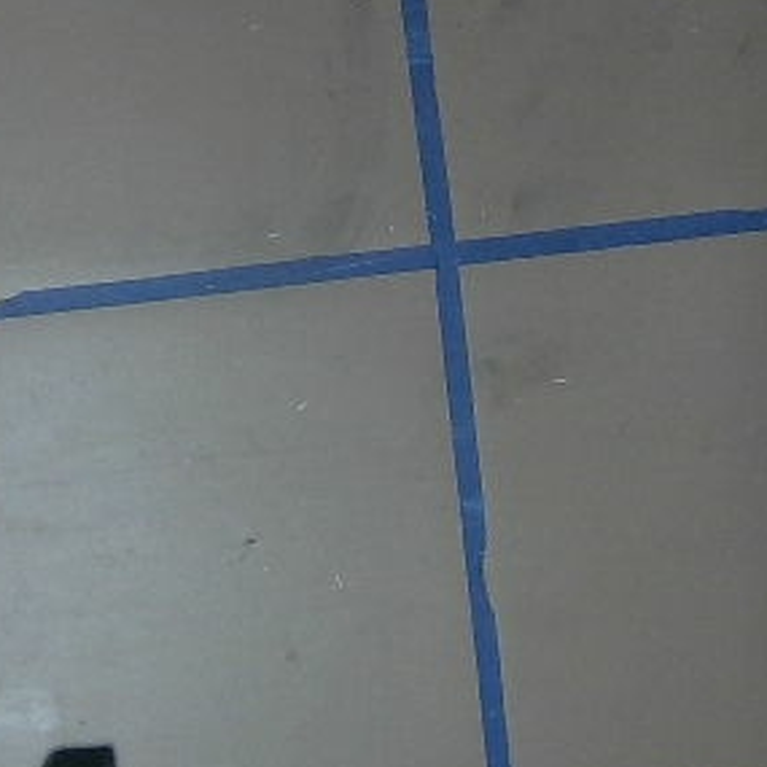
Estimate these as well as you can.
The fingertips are 347mm off the work surface.
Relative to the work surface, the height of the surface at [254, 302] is 0mm.
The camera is 498mm above the work surface.
